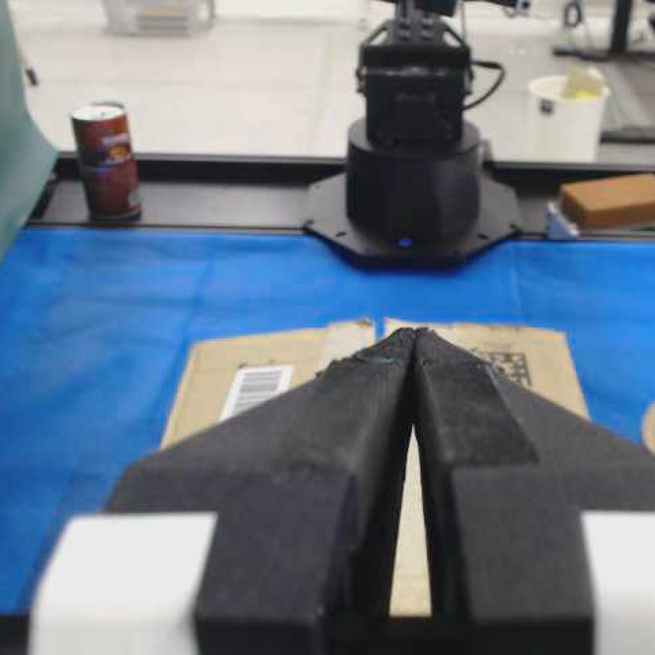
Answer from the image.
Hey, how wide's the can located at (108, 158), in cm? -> About 5.1 cm
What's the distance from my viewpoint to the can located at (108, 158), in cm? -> About 81.6 cm
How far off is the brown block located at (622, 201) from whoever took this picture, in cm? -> About 80.3 cm
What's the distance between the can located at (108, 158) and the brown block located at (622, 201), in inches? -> About 19.0 in
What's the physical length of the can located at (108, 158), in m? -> About 0.112 m
